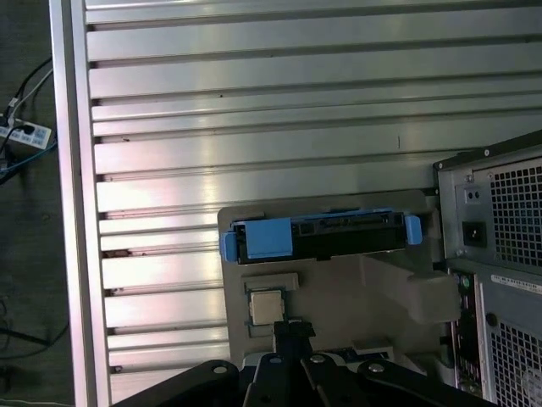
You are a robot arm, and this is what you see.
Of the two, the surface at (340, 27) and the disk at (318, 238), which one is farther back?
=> The surface at (340, 27).
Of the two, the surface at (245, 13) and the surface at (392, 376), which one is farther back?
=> The surface at (245, 13).
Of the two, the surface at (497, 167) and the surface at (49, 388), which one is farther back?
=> The surface at (49, 388).
